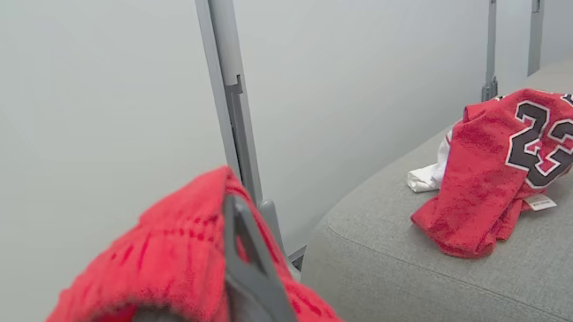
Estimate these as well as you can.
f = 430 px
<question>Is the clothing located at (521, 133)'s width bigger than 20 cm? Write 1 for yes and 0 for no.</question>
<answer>0</answer>
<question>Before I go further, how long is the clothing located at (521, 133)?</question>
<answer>Roughly 19.7 cm.</answer>
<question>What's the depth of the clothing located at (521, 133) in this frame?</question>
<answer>Roughly 43.7 cm.</answer>
